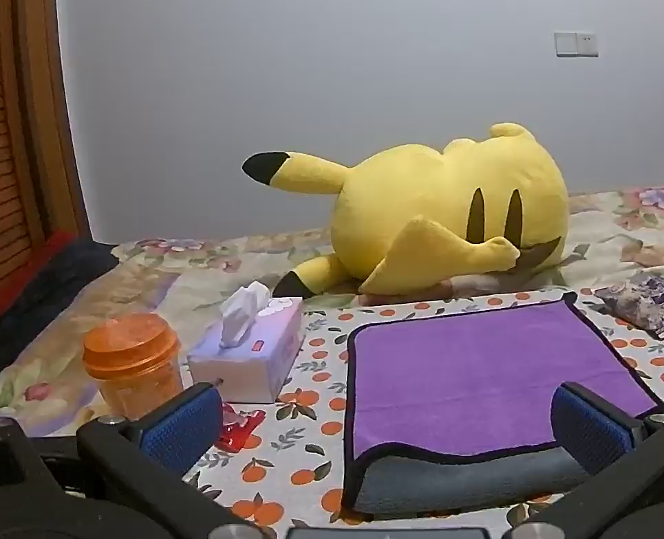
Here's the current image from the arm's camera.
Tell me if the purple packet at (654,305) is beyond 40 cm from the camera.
yes

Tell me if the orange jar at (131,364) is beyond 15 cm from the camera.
yes

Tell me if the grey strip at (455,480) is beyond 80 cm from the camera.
no

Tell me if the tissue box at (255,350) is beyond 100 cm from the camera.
no

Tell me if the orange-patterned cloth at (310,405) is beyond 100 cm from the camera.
no

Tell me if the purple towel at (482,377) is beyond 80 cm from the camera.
no

